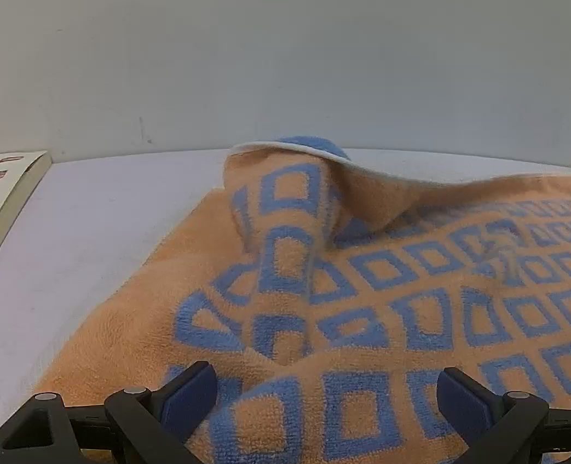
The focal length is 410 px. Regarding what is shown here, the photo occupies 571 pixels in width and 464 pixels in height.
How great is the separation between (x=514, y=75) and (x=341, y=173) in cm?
31.4

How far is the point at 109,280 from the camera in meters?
0.202

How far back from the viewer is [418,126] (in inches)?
15.94

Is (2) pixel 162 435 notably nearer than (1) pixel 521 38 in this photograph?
Yes

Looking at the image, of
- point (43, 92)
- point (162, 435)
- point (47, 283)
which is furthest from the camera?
point (43, 92)

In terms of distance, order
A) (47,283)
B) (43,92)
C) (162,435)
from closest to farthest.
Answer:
(162,435), (47,283), (43,92)

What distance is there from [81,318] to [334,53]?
0.296 meters

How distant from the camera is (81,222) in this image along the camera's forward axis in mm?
249

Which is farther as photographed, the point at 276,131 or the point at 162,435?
the point at 276,131

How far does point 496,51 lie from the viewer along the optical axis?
1.244 feet

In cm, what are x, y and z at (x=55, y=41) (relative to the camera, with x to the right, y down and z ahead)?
(-19.4, -16.0, 28.1)

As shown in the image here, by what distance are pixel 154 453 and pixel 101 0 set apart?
335mm

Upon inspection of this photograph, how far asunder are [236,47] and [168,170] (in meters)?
0.117

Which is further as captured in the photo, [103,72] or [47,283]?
[103,72]

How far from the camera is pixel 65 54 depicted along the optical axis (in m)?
0.290

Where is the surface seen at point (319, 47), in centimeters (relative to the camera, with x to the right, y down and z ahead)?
(2.7, -16.4, 34.1)

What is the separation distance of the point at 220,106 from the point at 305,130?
0.272 ft

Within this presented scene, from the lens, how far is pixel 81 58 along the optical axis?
296 mm

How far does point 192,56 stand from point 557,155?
1.567 ft

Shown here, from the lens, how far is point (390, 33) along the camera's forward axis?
13.65 inches

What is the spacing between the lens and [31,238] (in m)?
0.230

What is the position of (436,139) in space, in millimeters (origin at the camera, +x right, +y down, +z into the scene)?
(159, -102, 417)

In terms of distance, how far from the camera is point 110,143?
0.340 m
